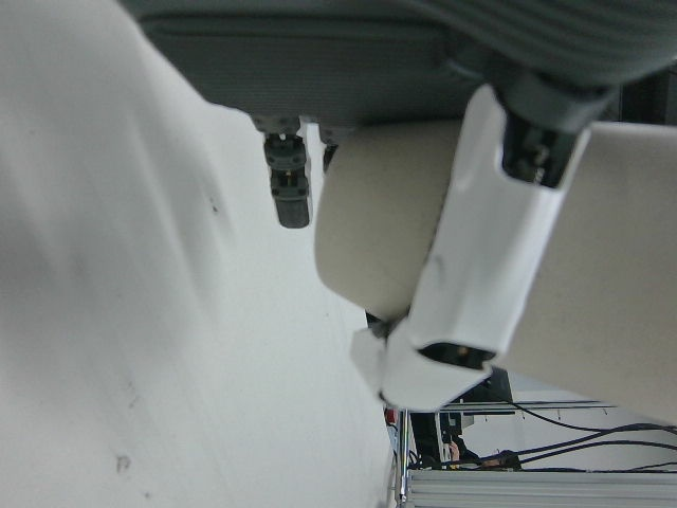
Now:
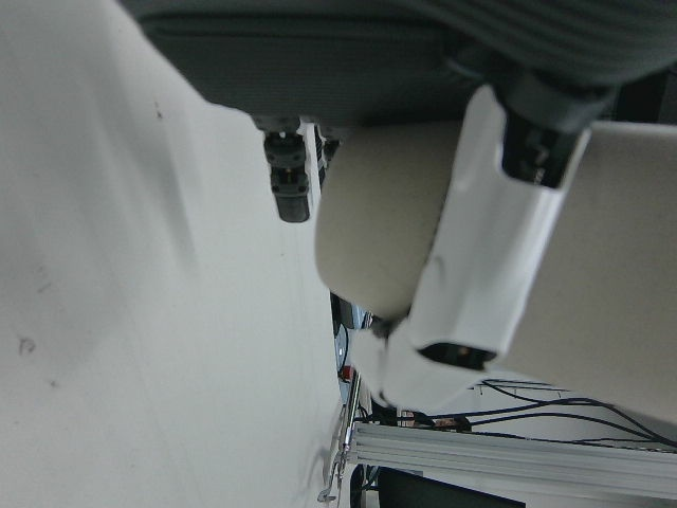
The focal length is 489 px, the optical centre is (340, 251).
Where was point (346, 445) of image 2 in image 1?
[402, 495]
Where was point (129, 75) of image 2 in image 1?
[187, 178]
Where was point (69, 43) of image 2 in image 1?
[137, 163]
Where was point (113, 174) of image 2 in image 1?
[181, 275]
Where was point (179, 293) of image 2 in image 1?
[243, 377]
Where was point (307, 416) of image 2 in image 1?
[361, 472]
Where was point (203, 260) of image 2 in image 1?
[260, 339]
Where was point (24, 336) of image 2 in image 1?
[121, 454]
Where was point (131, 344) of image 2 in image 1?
[208, 438]
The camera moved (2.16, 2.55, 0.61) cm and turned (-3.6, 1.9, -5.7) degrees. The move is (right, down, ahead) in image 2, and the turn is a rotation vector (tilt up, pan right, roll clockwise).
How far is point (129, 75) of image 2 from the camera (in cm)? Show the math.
In image 1: (187, 178)
Lens distortion: small
Corrected for the turn = (187, 178) rotated by (3.6, -1.9, 5.7) degrees = (177, 129)
Parallax in y = 129 - 75 = 54 px
Pixels from centre = 129 - 251 = -122 px
Depth = (focal length * move down - pixels from centre * move ahead) / parallax = (489 * 2.55 - (-122) * 0.61) / 54 = (1246.95 - (-74.42)) / 54 = 1321.37 / 54 = 24.5 cm
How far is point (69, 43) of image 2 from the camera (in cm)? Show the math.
In image 1: (137, 163)
Lens distortion: small
Corrected for the turn = (137, 163) rotated by (3.6, -1.9, 5.7) degrees = (126, 108)
Parallax in y = 108 - 43 = 65 px
Pixels from centre = 108 - 251 = -143 px
Depth = (focal length * move down - pixels from centre * move ahead) / parallax = (489 * 2.55 - (-143) * 0.61) / 65 = (1246.95 - (-87.23)) / 65 = 1334.18 / 65 = 20.5 cm
